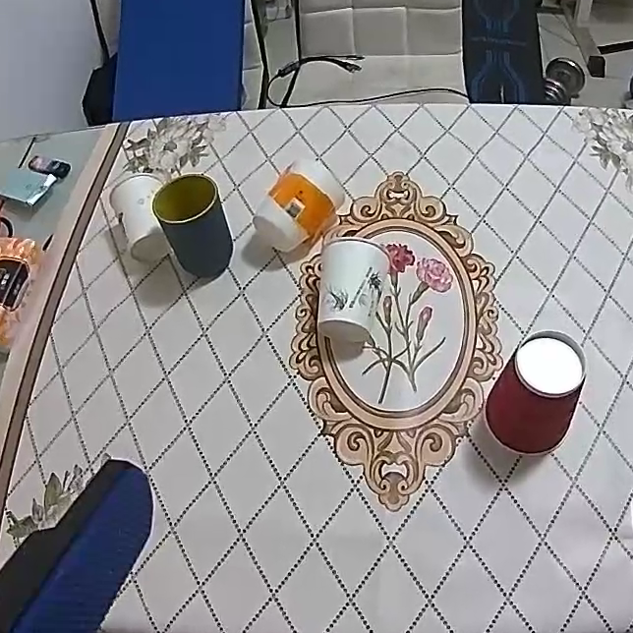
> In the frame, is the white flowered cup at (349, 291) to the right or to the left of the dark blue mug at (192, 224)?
right
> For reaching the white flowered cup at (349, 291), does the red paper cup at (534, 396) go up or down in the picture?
up
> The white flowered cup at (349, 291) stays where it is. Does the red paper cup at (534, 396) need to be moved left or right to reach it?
left
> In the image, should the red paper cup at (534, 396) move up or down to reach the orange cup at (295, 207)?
up
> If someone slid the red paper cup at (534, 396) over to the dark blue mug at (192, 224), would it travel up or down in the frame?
up
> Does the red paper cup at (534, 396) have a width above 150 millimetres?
nope
